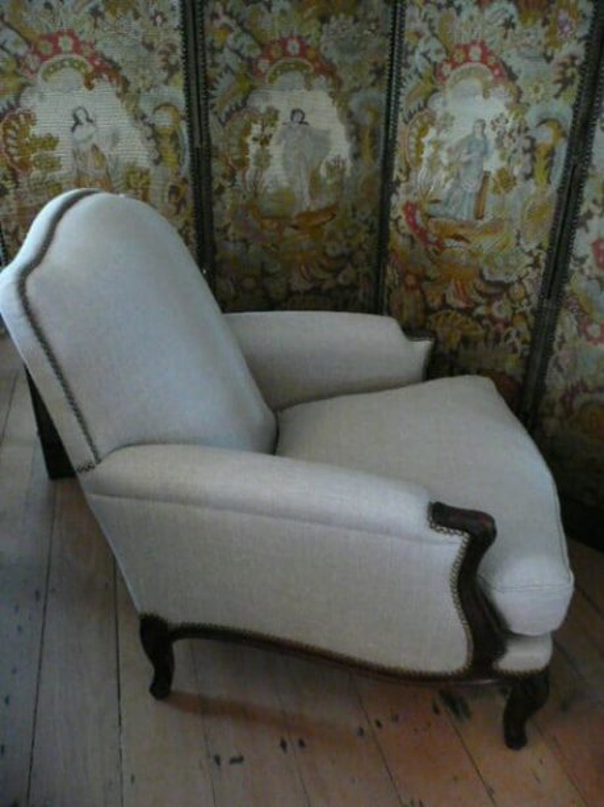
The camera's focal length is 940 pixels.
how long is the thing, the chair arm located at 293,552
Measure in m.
0.7 metres

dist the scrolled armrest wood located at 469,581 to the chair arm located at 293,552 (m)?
0.3 metres

